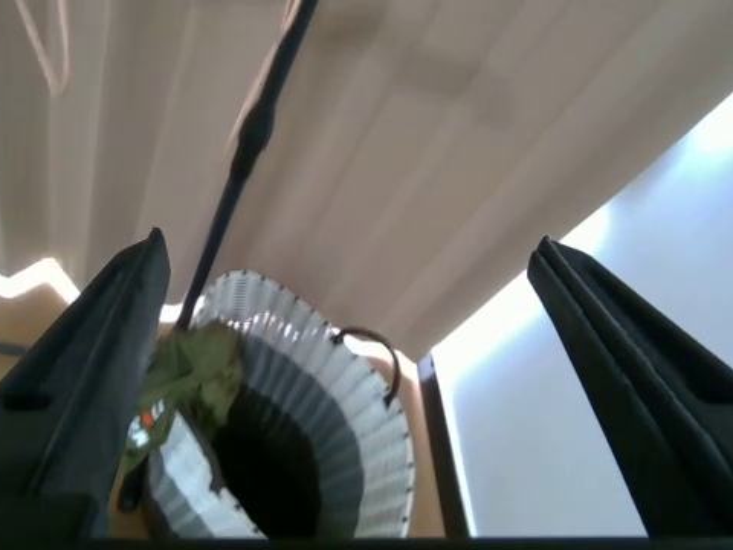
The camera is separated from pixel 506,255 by 1168 mm.
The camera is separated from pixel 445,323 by 1368 mm.
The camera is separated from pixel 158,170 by 922 mm.
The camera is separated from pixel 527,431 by 1102 mm.
